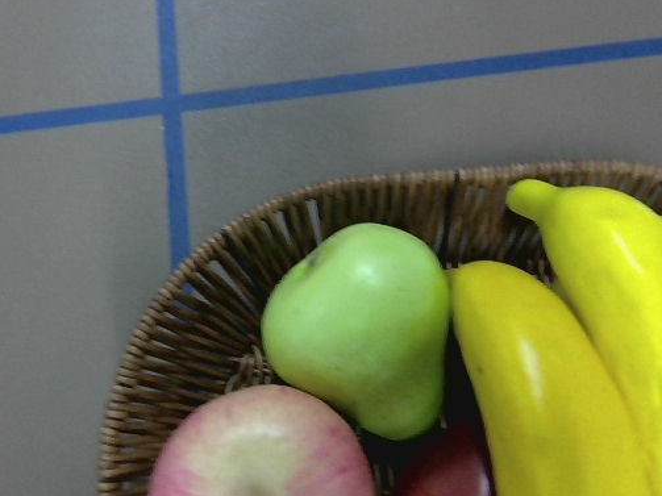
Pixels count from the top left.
in the image, relative to the wicker basket at 194,345, is the banana at 571,483 left or right?
=> right
Which way, up or down in the image, would the green fruit at 356,324 have to slide to end up at the banana at 571,483?
=> down
Estimate the width of the green fruit at 356,324: is it below 20 centimeters?
=> yep
